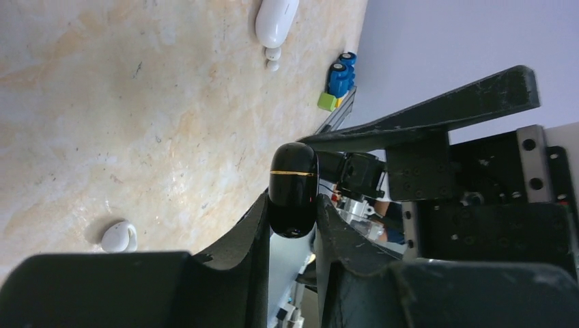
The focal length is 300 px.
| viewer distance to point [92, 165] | 6.6 inches. |
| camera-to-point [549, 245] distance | 5.3 inches. |
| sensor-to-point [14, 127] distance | 5.1 inches. |
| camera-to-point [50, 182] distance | 5.9 inches. |
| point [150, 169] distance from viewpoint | 8.3 inches. |
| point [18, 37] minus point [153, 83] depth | -2.7 inches. |
